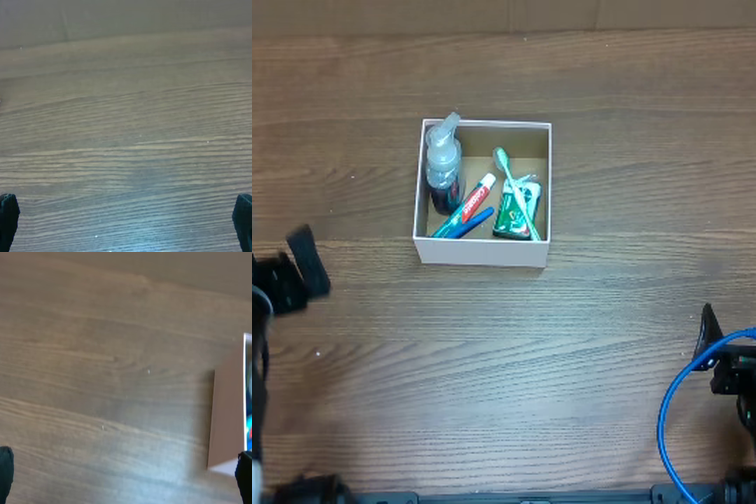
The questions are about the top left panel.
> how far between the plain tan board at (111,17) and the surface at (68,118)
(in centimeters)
Around 32.7 centimeters, point to point.
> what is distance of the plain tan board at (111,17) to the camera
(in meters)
It's 0.557 meters away.
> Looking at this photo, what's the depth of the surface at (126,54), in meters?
Roughly 0.510 meters.
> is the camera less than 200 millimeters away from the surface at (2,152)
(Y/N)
N.
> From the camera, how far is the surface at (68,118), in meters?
It's about 0.361 meters away.
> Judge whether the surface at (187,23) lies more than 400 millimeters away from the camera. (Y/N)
Y.
